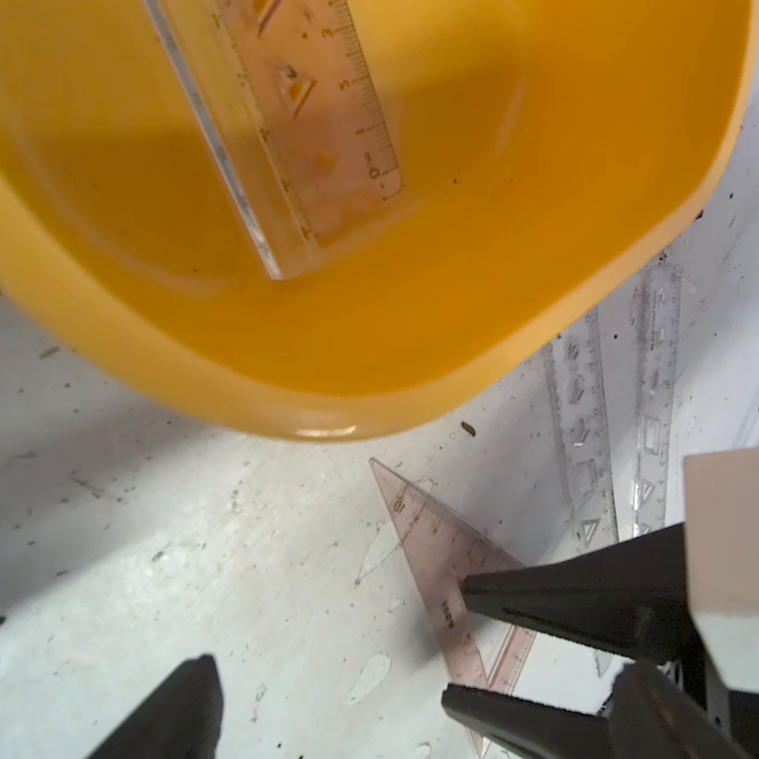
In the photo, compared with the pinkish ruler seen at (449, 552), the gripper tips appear lower.
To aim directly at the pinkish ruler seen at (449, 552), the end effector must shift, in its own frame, down.
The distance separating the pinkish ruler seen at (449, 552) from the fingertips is 92 mm.
